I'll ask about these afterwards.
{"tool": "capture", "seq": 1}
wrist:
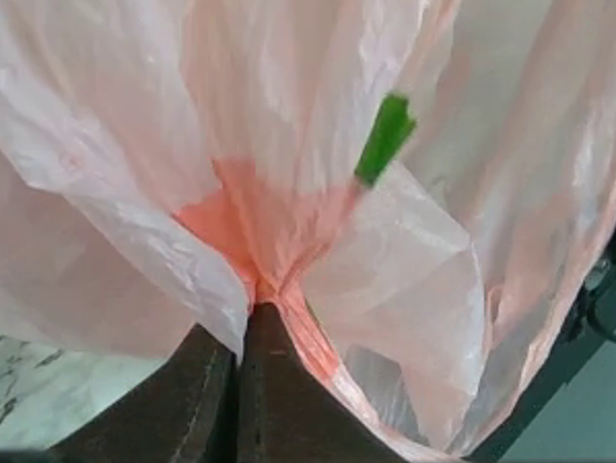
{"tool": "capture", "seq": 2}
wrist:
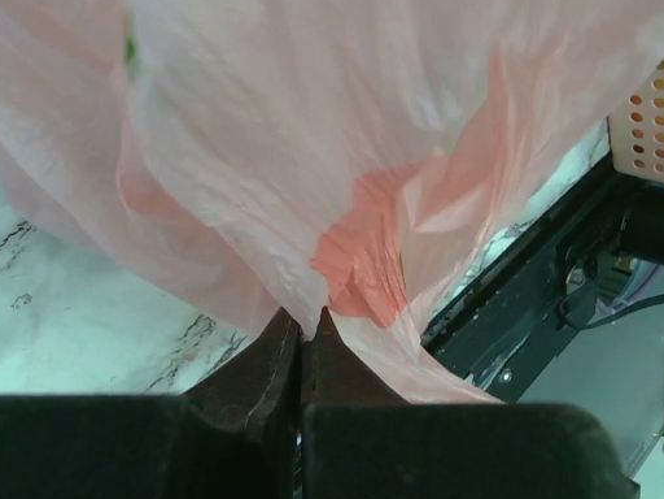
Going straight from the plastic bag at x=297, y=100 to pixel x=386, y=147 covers 4.1 cm.
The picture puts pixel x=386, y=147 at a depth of 19.7 cm.
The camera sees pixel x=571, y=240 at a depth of 38.8 cm.
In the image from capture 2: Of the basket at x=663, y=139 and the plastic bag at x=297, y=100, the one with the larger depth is the basket.
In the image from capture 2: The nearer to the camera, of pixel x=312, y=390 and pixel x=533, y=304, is pixel x=312, y=390.
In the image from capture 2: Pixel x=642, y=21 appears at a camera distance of 21.6 cm.
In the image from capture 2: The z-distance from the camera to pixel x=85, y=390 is 18.3 cm.
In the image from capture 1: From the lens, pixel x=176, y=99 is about 13.1 cm away.
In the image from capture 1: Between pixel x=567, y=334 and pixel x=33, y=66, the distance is 38.5 cm.
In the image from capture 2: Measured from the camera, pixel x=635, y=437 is 70.4 cm away.
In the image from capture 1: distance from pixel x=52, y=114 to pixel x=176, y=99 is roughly 2.0 cm
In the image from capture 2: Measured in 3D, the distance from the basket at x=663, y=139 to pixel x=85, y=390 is 38.5 cm.
